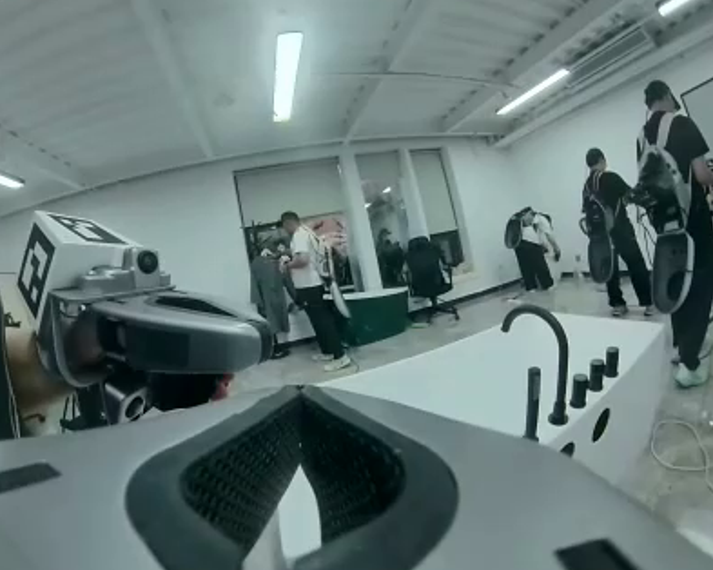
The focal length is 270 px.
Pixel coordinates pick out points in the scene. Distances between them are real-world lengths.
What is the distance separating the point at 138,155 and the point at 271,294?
2.45 metres

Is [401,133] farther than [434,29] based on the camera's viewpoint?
Yes

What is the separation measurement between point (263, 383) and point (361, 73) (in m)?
3.13

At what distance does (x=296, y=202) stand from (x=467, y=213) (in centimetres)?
275.7

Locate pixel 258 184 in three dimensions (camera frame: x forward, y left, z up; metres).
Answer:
(3.381, 1.308, 1.363)

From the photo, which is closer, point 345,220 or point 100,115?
point 100,115

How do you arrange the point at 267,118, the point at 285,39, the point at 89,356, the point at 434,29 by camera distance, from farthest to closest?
the point at 267,118
the point at 434,29
the point at 285,39
the point at 89,356

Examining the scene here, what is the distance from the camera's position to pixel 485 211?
4472 millimetres

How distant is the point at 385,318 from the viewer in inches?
132.29

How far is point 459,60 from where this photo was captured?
2341 mm

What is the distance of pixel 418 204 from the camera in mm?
4057

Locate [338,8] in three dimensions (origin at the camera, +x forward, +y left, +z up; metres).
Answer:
(1.399, 0.043, 1.962)

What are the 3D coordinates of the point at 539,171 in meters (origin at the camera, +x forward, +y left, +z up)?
(4.083, -3.155, 1.801)

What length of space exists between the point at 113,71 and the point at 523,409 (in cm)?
300.5

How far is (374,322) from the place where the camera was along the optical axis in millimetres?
3310

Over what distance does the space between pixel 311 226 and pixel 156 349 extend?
12.060 feet

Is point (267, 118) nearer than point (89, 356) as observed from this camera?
No

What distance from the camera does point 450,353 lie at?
1.25 meters

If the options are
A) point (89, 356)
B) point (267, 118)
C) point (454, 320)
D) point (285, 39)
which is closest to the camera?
point (89, 356)

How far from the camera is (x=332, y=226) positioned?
12.343ft

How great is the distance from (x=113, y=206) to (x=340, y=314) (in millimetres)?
3307

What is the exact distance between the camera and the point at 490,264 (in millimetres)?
4518

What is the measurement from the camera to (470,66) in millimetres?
2473
